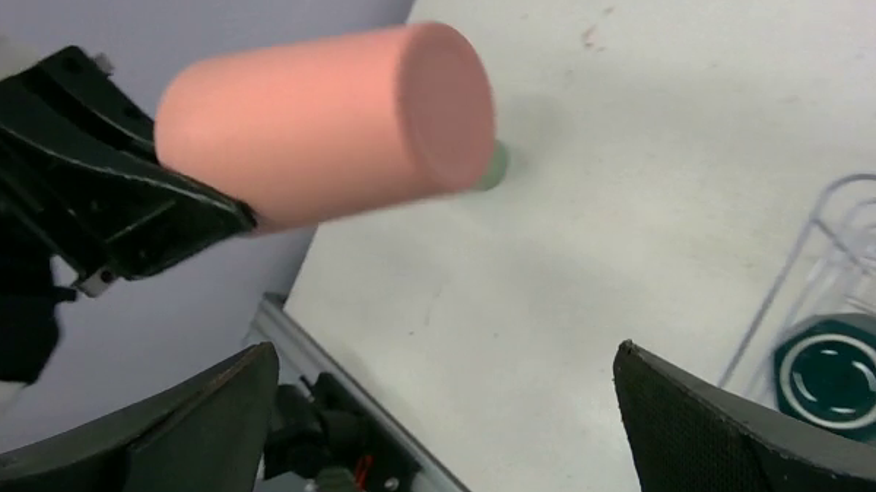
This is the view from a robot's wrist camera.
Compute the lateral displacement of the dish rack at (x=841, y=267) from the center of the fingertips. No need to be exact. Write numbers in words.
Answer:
right by twenty-eight centimetres
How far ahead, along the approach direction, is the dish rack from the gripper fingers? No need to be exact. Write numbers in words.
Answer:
eighteen centimetres
